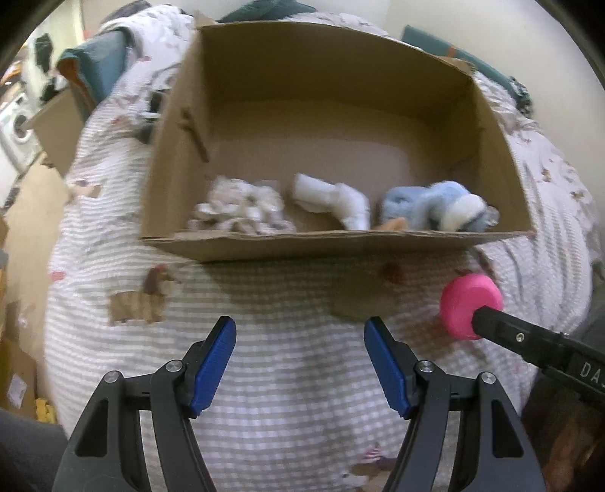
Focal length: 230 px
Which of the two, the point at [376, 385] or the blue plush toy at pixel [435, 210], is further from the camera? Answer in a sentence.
Of the point at [376, 385] and the blue plush toy at pixel [435, 210], the more remote from the camera is the blue plush toy at pixel [435, 210].
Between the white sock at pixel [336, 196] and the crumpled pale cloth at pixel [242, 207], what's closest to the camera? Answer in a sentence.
From the camera's viewpoint, the closer of the white sock at pixel [336, 196] and the crumpled pale cloth at pixel [242, 207] is the crumpled pale cloth.
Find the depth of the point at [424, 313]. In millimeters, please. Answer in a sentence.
From the viewpoint of this photo, the point at [424, 313] is 165 mm away.
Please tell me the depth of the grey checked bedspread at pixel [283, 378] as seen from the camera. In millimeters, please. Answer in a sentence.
In camera coordinates, the grey checked bedspread at pixel [283, 378] has a depth of 133 mm.
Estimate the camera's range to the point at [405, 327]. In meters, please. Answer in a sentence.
Along the camera's viewing axis, the point at [405, 327] is 0.158 m out.
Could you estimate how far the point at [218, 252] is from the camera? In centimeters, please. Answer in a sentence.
The depth of the point at [218, 252] is 12.5 cm.
